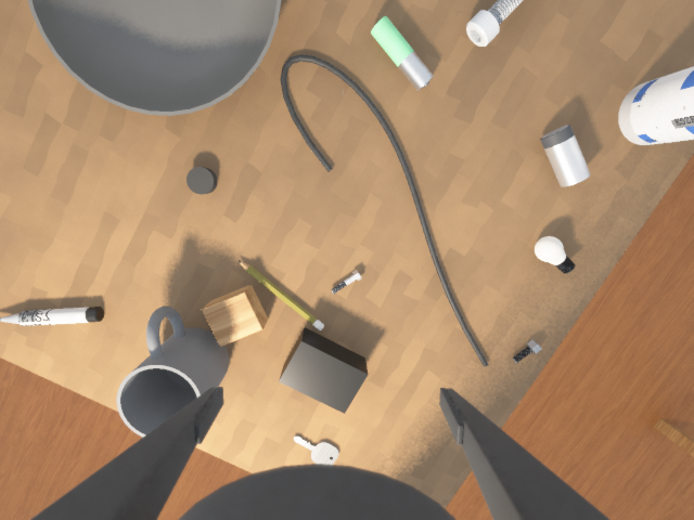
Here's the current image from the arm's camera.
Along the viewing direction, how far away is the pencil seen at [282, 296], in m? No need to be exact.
0.38

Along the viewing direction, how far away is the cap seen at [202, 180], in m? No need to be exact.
0.35

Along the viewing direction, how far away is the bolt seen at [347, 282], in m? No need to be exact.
0.38

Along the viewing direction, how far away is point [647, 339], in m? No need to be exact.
1.27

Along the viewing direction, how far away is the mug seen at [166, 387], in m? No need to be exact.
0.39

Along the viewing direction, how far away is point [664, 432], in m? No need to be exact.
1.29

